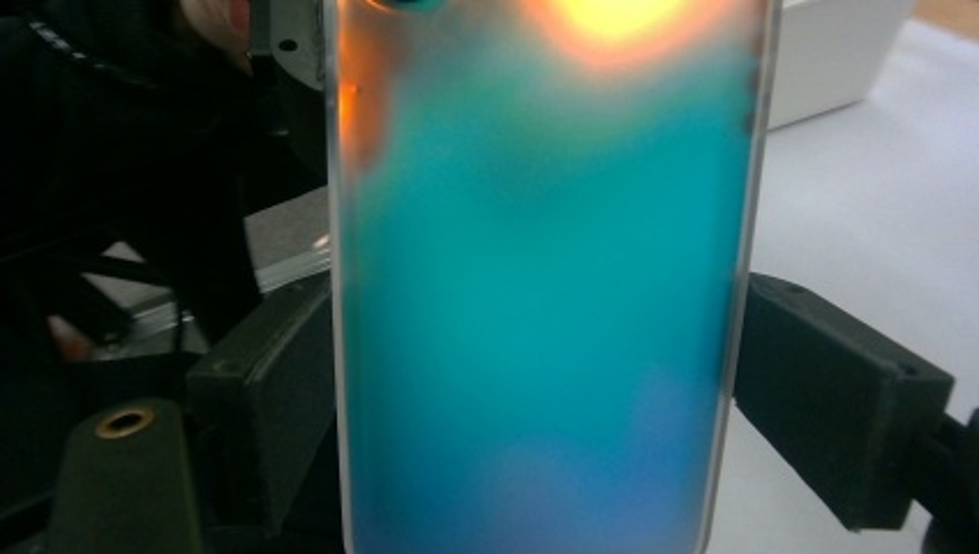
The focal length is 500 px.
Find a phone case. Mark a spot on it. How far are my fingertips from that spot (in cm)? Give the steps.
Where the fingertips would meet: pixel (528, 305), depth ≈ 11.2 cm
Phone case: pixel (543, 289), depth ≈ 7.9 cm
Forward = object depth − fingertip depth = 7.9 − 11.2 = -3.3 cm
Right of the fingertips ≈ 0.0 cm
Down from the fingertips ≈ -0.4 cm
Total distance = √(forward² + right² + down²) = √((-3.3)² + 0.0² + (-0.4)²) = 3.3 cm
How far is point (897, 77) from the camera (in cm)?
37.3
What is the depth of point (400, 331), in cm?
7.8
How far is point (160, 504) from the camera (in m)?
0.051
